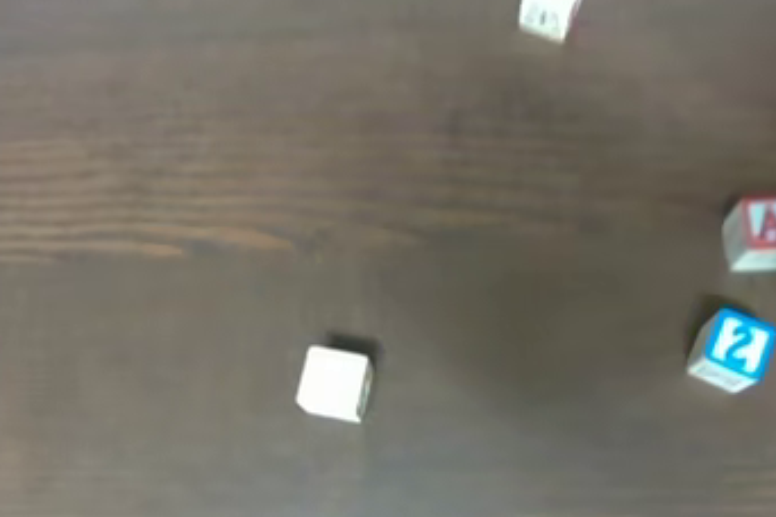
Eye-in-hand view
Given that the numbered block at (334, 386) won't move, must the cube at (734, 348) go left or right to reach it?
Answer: left
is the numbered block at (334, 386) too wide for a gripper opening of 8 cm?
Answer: no
